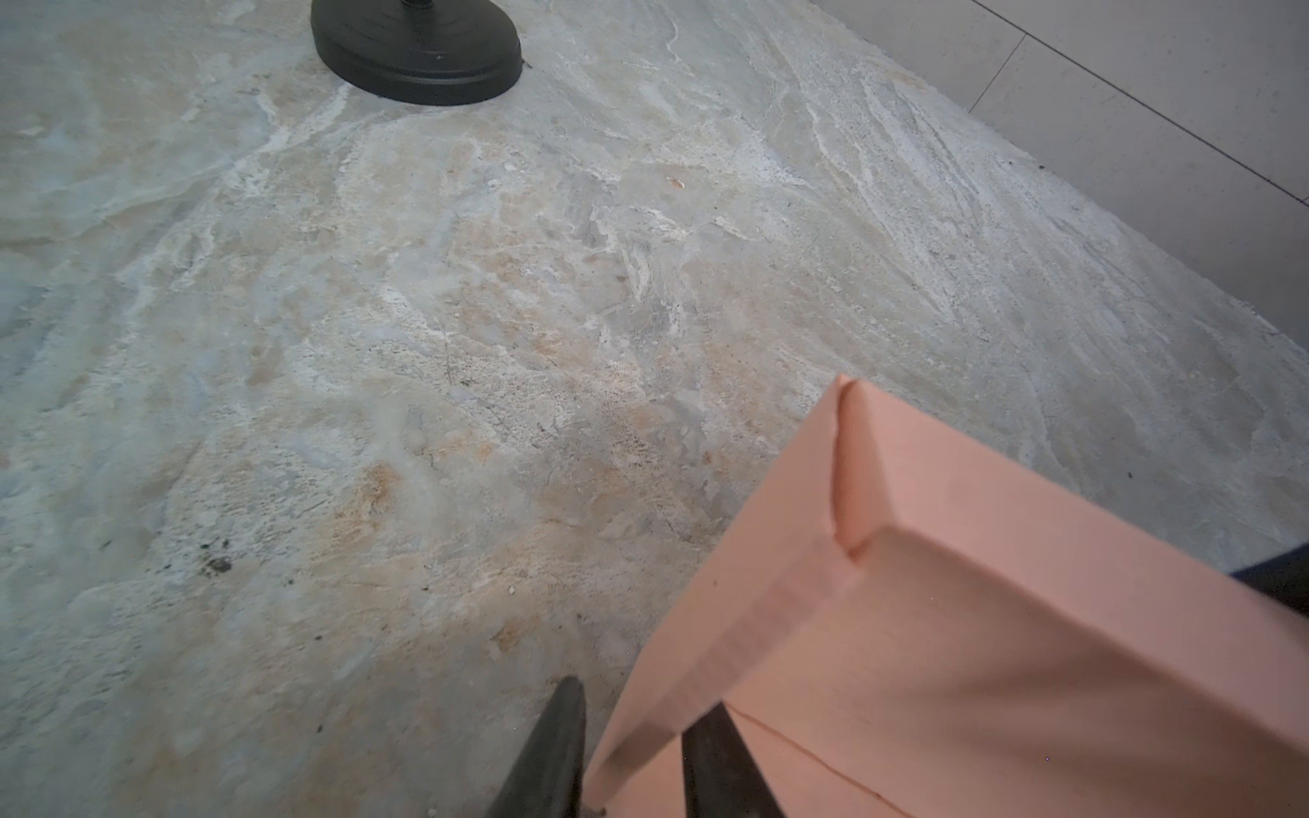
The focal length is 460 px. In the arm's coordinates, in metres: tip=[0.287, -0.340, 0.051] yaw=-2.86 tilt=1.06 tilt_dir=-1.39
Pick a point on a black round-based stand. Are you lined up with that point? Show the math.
Black round-based stand: pixel (429, 52)
Spot straight below the gripper: (628, 699)
Gap right in the picture: about -0.108 m
Gap up in the picture: about 0.295 m
Picture right, in the arm's axes = (cos(yaw), sin(yaw)) = (cos(-2.86), sin(-2.86)) = (-0.961, -0.278)
Picture up, in the arm's axes = (-sin(yaw), cos(yaw)) = (0.278, -0.961)
Move = gap right * picture right + gap up * picture up = -0.108 * (-0.961, -0.278) + 0.295 * (0.278, -0.961) = (0.186, -0.253) m
Target = tip + move = (0.287, -0.340) + (0.186, -0.253) = (0.473, -0.593) m
Length of the move = sqrt(0.186^2 + (-0.253)^2) = 0.314 m
Lined up (within 0.02 m)? 0.314 >= 0.02, so no
